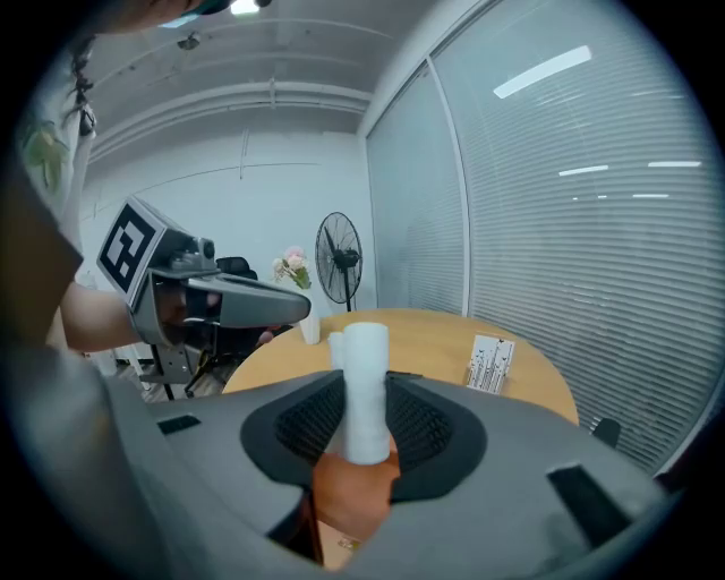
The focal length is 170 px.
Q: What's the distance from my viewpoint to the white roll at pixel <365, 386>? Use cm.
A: 10.3 cm
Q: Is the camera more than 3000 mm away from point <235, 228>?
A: no
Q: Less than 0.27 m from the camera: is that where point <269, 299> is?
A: yes
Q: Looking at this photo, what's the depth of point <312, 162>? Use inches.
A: 64.8 in
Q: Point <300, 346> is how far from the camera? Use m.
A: 0.604 m
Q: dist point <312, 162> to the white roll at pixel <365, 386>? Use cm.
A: 221.2 cm
